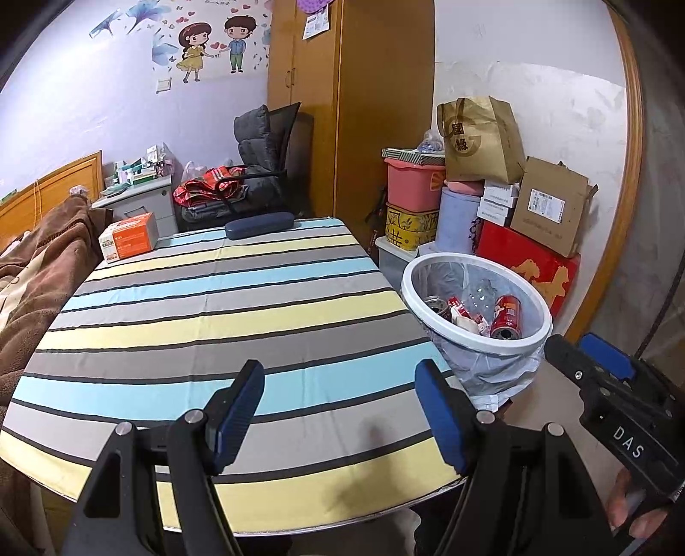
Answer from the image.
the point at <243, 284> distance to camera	354 mm
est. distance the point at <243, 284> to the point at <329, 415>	230 mm
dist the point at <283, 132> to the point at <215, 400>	1051 mm
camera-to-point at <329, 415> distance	197 mm
